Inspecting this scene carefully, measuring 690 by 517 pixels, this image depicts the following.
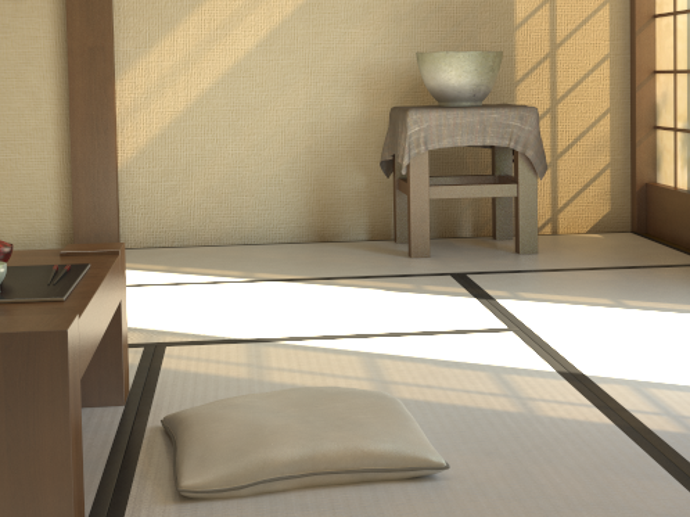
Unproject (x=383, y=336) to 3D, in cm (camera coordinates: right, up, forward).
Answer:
(11, -21, 346)

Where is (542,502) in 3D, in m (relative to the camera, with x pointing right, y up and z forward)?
(0.33, -0.41, 2.11)

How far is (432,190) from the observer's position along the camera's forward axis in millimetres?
4871

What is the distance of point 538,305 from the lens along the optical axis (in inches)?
152

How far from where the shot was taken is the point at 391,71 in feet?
17.8

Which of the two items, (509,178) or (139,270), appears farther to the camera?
(509,178)

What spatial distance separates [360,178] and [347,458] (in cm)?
334

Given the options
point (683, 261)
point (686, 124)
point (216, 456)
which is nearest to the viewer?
point (216, 456)

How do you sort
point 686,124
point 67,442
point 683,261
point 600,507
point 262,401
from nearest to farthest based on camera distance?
point 67,442 < point 600,507 < point 262,401 < point 683,261 < point 686,124

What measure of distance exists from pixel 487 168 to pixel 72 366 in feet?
12.4

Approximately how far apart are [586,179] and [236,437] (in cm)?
361

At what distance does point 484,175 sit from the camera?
5.34m

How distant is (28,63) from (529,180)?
2.21 metres

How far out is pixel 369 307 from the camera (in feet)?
12.8

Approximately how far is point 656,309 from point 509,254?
4.09ft

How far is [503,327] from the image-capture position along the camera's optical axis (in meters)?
3.53

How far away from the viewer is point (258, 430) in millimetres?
2285

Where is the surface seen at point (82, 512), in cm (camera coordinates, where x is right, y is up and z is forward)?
(-42, -40, 203)

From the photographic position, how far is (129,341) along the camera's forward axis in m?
3.46

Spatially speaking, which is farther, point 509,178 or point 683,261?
point 509,178

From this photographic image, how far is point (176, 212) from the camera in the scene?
543 centimetres

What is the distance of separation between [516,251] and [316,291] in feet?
3.71

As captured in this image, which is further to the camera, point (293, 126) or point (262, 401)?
point (293, 126)
